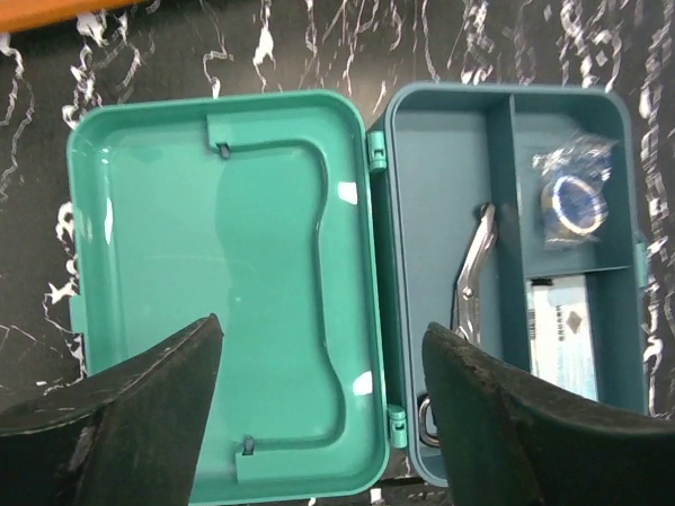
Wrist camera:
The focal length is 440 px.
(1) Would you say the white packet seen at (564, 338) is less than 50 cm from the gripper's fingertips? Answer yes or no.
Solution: Yes.
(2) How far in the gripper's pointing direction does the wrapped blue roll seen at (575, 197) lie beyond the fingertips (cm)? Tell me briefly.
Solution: About 12.4 cm, forward only.
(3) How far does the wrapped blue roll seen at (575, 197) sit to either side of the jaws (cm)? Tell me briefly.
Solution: Something like 15.2 cm to the right.
